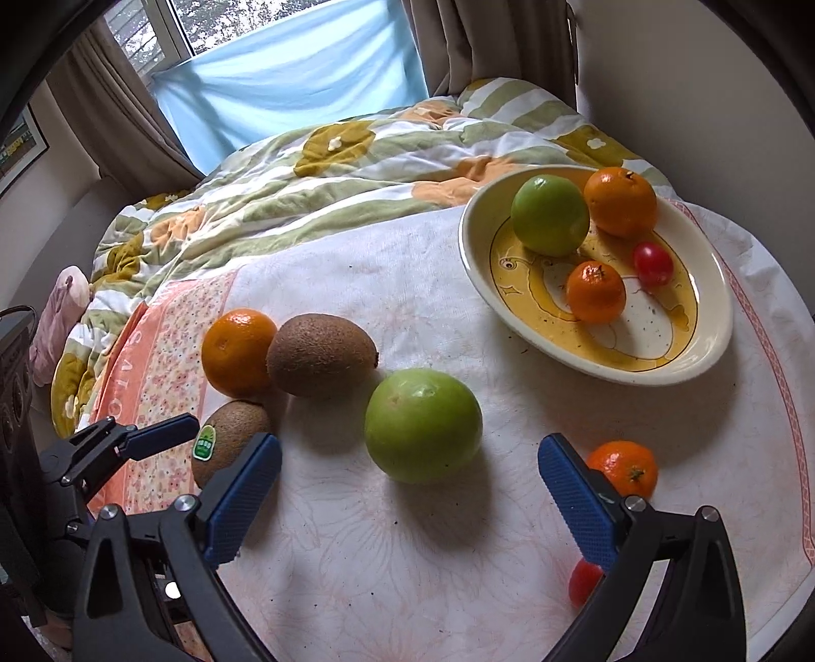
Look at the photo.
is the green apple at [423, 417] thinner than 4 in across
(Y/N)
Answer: Y
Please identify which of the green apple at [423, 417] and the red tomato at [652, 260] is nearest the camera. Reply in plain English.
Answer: The green apple sits closer.
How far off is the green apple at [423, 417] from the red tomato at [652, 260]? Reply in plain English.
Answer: Looks like 6.9 in.
